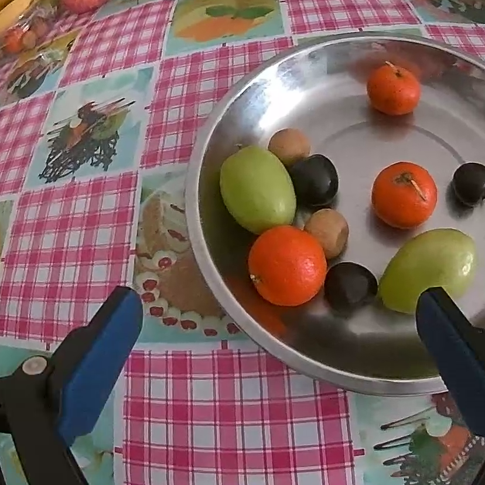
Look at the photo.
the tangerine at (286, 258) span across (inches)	1.5
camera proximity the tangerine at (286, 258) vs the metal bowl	tangerine
